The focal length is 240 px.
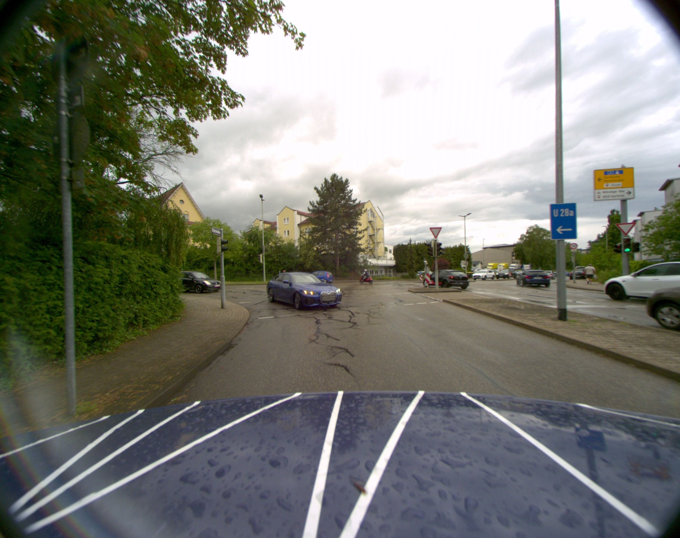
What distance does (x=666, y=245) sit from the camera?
12.8m

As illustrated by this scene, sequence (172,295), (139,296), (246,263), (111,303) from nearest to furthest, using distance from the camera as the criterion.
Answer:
(111,303) → (139,296) → (172,295) → (246,263)

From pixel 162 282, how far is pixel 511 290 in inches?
773

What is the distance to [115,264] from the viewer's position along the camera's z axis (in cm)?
479

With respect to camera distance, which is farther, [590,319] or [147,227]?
[590,319]

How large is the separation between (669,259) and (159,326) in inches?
977

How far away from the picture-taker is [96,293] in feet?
13.9

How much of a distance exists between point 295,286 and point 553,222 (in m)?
8.33

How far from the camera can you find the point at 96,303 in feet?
13.8

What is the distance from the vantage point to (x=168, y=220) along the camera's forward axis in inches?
257

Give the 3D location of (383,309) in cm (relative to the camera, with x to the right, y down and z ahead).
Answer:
(165, 150, 946)

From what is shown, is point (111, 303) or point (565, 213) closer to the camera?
point (111, 303)

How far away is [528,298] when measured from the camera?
1172 cm

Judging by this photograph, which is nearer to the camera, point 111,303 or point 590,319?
point 111,303

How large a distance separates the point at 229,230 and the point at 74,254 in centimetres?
2052

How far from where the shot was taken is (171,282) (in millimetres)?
6900

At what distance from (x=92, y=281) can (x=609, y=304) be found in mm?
16037

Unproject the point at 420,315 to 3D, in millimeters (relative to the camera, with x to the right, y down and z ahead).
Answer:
(2722, 1495, 8163)

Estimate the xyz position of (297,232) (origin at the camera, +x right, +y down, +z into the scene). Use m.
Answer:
(-10.62, -9.42, 57.98)

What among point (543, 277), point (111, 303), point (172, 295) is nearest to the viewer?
point (111, 303)

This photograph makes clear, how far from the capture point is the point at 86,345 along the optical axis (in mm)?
4056

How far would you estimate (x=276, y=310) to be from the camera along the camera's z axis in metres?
10.1

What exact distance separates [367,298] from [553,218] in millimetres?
8624
